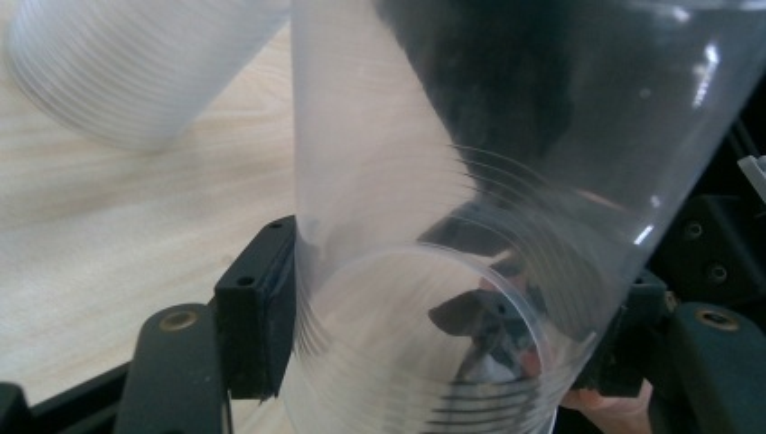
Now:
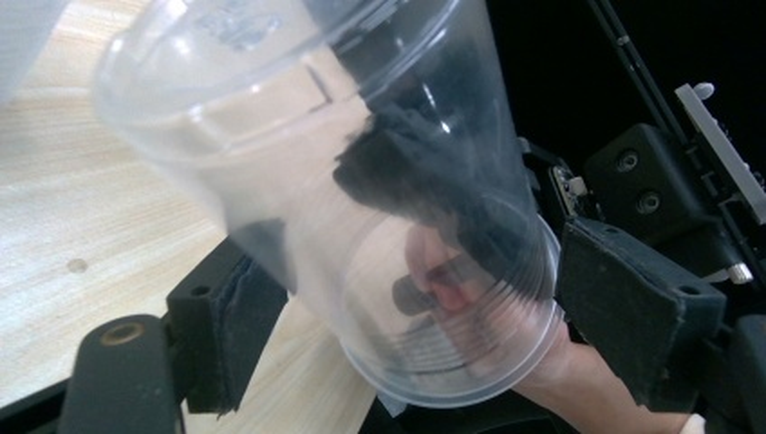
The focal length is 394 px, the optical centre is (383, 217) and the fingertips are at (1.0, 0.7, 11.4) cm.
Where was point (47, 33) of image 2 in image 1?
[238, 68]
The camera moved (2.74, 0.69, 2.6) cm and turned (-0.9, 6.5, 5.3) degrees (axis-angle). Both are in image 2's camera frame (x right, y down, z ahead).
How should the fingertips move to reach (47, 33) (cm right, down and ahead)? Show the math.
Same point in image 1: (238, 68)
Lens distortion: small
With the camera's turn undone = (238, 68) rotated by (0.9, -6.5, -5.3) degrees = (169, 70)
Disparity in x = 169 - 47 = 122 px
Pixels from centre = 169 - 383 = -214 px
Depth = (focal length * move right - pixels from centre * move ahead) / disparity = (394 * 2.74 - (-214) * 2.6) / 122 = (1079.56 - (-556.4)) / 122 = 1635.96 / 122 = 13.4 cm
Right of the camera = (x - centre x) * depth / focal length = (47 - 383) * 13.4 / 394 = -11.4 cm
Down from the camera = (y - centre y) * depth / focal length = (33 - 217) * 13.4 / 394 = -6.3 cm
From the fingertips = (right, down, depth) - fingertips = (-11.4, -6.3, 13.4) - (1.0, 0.7, 11.4) = (-12.4, -7.0, 2.0) cm
Would the fingertips close on that exact spot? no
